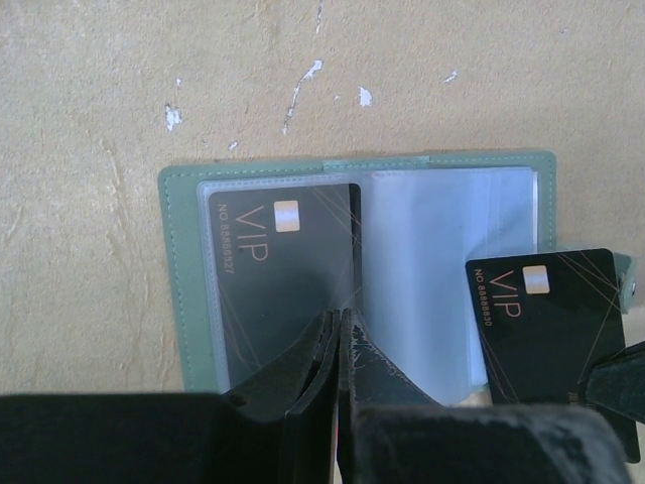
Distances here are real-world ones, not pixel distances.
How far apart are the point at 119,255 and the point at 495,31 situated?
0.557ft

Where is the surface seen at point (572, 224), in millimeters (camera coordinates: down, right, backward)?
(-8, 113, -185)

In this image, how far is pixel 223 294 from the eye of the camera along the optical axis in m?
0.16

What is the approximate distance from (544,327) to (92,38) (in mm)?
190

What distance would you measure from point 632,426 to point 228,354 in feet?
0.49

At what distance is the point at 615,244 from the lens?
7.46 inches

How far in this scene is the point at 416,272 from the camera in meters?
0.17

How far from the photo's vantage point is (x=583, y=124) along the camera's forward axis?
18.0 cm

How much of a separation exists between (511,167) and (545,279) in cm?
4.8

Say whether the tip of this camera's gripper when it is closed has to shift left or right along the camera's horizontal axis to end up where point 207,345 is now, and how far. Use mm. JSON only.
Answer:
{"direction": "left", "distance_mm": 50}

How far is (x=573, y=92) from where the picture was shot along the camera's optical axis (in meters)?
0.18

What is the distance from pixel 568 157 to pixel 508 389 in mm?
104

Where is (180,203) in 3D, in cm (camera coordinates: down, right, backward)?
(-1.4, -5.1, -16.3)

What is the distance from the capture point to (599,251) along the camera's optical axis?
143mm

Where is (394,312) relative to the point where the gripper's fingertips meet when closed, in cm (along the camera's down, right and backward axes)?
(0.1, 2.2, -1.9)

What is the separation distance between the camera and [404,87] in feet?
0.55

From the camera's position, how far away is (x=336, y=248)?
160mm

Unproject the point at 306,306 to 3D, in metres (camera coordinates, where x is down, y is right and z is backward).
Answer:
(0.024, -0.005, -0.162)

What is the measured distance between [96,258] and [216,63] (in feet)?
0.27

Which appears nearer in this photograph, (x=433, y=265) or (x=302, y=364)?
(x=302, y=364)

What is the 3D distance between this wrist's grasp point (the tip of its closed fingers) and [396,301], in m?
0.03

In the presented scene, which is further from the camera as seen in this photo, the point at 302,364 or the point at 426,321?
the point at 426,321

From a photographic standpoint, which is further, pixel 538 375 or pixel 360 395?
pixel 538 375

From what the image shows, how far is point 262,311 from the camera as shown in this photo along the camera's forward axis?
0.16 metres

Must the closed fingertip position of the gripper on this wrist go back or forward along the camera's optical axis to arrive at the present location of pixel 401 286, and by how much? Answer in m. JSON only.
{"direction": "forward", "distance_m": 0.019}
